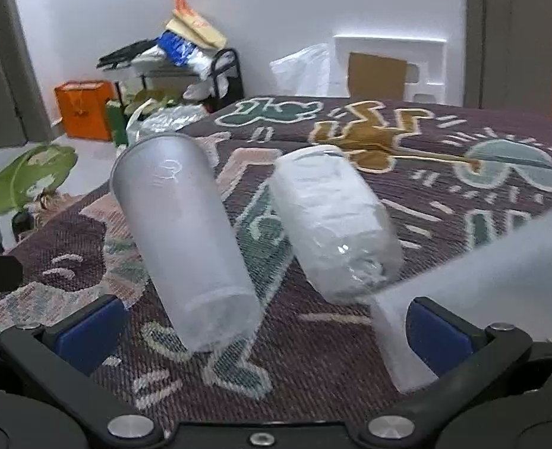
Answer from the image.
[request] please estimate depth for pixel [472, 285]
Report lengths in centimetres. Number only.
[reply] 21.3
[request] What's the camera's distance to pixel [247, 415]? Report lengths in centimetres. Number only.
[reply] 22.4
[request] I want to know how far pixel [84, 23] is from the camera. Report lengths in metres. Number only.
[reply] 2.157
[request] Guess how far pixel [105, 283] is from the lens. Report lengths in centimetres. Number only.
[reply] 31.8
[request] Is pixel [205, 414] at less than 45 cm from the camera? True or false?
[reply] True
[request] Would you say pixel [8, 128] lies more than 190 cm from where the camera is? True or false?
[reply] True
